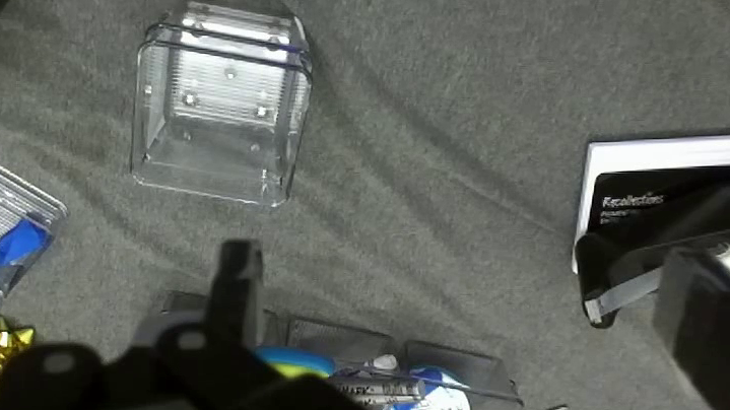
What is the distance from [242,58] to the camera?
450 mm

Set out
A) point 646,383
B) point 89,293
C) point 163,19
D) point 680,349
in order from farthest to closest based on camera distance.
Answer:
point 646,383, point 89,293, point 163,19, point 680,349

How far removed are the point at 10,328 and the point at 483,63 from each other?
0.486m

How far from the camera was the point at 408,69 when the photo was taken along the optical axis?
53.1 centimetres

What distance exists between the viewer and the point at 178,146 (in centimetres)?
51.3

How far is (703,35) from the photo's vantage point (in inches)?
20.53

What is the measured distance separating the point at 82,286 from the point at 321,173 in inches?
9.70

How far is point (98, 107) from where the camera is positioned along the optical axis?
544 millimetres

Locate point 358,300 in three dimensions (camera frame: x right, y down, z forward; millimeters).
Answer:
(-6, 86, 668)

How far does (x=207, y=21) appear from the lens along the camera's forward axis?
1.564ft

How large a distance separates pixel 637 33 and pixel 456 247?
22.0 centimetres

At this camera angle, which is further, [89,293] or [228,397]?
[89,293]

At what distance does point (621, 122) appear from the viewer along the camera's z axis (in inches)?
22.11

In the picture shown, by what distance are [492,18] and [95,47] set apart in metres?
0.277

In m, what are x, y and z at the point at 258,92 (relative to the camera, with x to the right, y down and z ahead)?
(-0.073, -0.077, 0.505)

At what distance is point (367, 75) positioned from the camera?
1.746 ft

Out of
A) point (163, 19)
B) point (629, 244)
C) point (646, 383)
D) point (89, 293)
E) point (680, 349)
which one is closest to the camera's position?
point (680, 349)

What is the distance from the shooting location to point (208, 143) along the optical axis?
530mm

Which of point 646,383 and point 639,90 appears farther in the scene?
point 646,383

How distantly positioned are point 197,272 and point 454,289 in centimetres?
22.5

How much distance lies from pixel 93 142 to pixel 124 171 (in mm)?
32

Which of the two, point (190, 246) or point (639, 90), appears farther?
point (190, 246)

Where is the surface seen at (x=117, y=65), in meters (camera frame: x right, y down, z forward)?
(-0.177, -0.100, 0.524)
